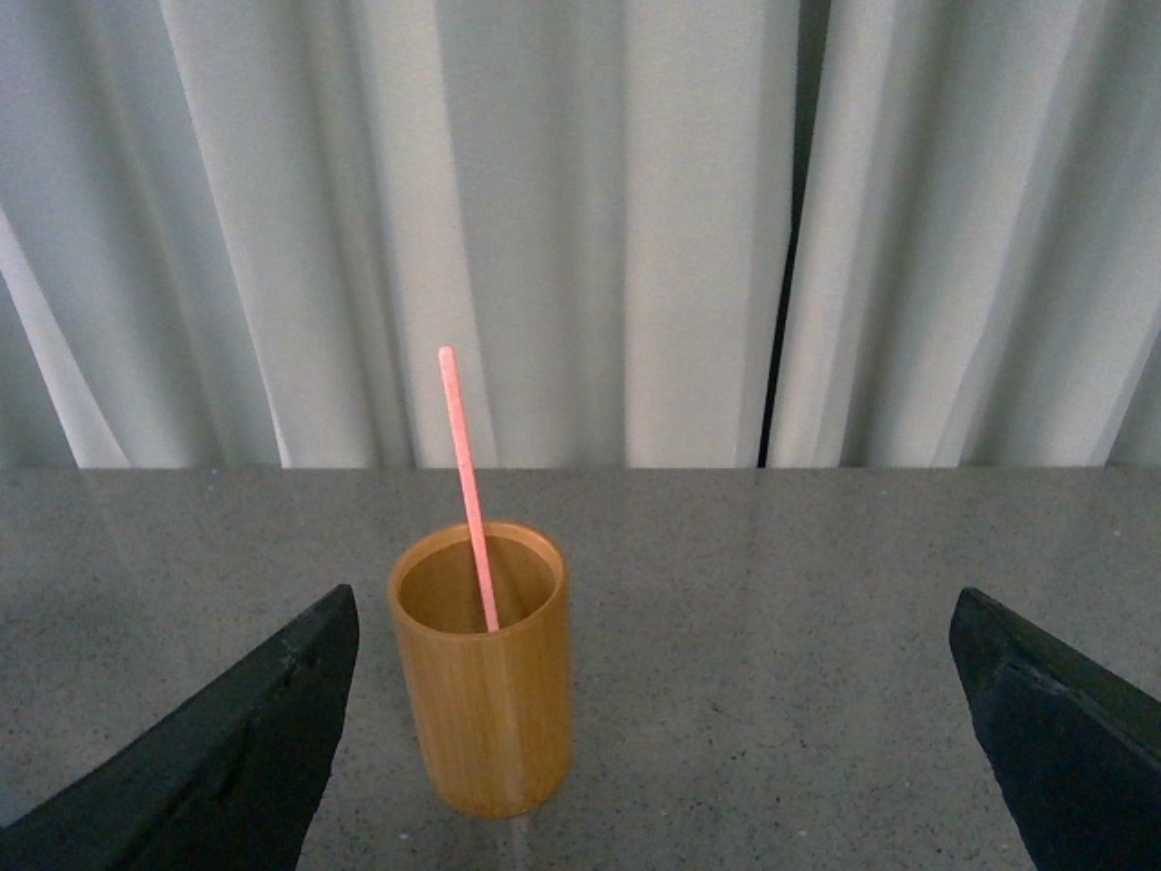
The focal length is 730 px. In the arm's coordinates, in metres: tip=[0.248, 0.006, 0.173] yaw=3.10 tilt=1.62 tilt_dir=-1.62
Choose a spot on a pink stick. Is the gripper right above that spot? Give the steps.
Pink stick: pixel (448, 367)
Where the gripper would land: below the picture
Gap right in the picture ≈ -0.073 m
Gap up in the picture ≈ 0.249 m
Picture right, in the arm's axes = (cos(yaw), sin(yaw)) = (cos(3.10), sin(3.10)) = (-0.999, 0.042)
Picture up, in the arm's axes = (-sin(yaw), cos(yaw)) = (-0.042, -0.999)
Move = gap right * picture right + gap up * picture up = -0.073 * (-0.999, 0.042) + 0.249 * (-0.042, -0.999) = (0.062, -0.252) m
Target = tip + move = (0.248, 0.006) + (0.062, -0.252) = (0.310, -0.246) m
Length of the move = sqrt(0.062^2 + (-0.252)^2) = 0.260 m
Lined up (within 0.02 m)? 0.260 >= 0.02, so no
